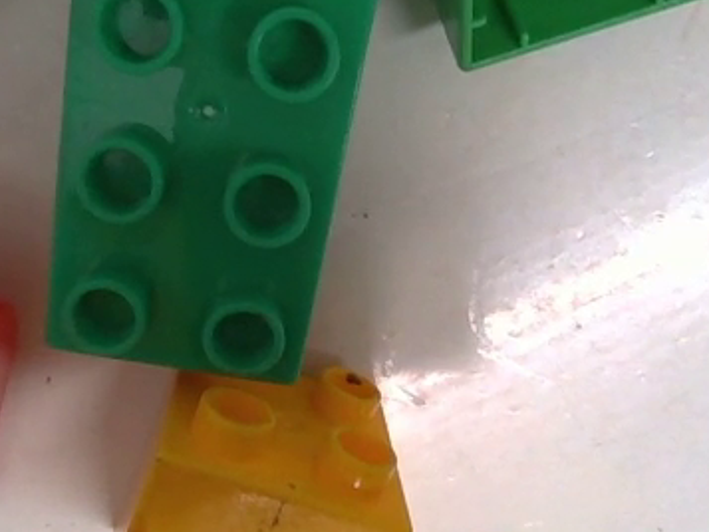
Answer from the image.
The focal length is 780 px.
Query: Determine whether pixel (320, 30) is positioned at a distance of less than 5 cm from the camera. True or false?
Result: False.
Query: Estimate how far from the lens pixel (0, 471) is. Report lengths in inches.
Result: Close to 4.7 in.
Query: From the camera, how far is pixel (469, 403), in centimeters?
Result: Roughly 12.3 cm.
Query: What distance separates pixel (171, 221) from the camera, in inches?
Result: 3.4 in or so.
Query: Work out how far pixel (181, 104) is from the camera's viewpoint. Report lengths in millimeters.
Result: It's about 83 mm away.
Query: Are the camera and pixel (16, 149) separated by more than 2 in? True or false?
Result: True.
